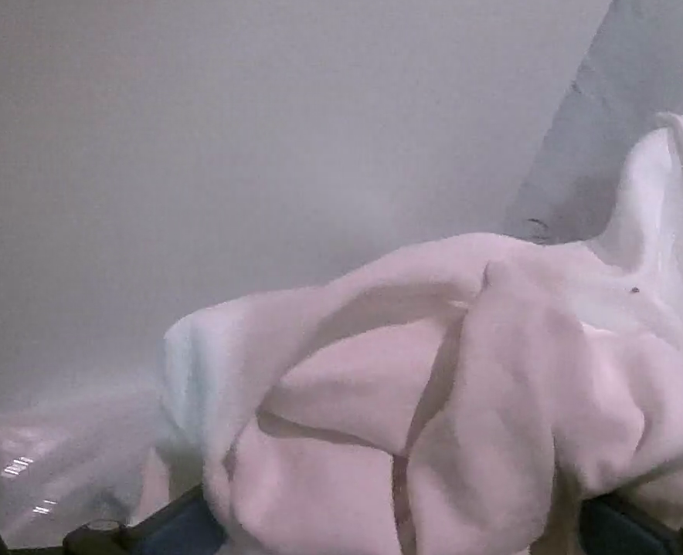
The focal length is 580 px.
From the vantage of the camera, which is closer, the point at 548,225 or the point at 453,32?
the point at 453,32

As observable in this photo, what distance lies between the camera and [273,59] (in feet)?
0.76

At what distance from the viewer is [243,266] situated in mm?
302

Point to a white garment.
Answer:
(443, 414)

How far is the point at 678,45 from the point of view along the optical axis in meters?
0.30

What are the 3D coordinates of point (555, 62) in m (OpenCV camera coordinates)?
(0.140, -0.151, 0.351)

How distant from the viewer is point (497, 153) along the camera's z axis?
380mm

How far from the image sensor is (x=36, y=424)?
0.824ft

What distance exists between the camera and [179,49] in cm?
20.3

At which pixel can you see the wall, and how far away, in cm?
(249, 66), 22.8 cm

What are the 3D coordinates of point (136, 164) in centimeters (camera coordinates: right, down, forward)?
(-8.5, -4.8, 22.3)

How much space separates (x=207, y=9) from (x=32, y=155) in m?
0.09

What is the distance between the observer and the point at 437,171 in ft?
1.17

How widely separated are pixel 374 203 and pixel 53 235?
0.613 ft

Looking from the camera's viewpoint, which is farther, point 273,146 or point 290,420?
point 273,146

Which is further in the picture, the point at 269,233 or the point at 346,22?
the point at 269,233

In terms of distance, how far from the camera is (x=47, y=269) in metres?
0.22

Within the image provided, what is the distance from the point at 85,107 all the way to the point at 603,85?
0.33 meters

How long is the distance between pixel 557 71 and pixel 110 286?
1.023 ft
